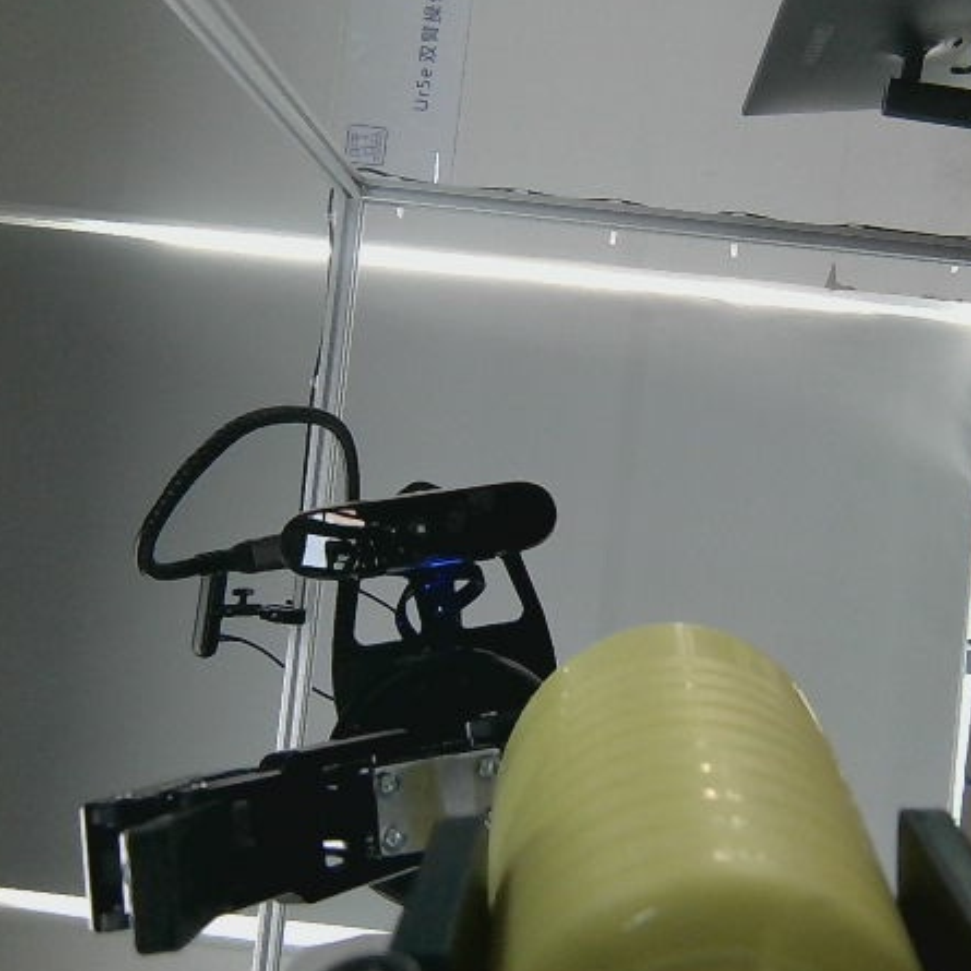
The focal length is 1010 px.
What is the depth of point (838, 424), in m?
2.068
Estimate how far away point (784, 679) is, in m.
0.176
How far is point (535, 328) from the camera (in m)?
2.076
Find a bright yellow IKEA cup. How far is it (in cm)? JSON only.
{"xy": [688, 873], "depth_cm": 11.2}
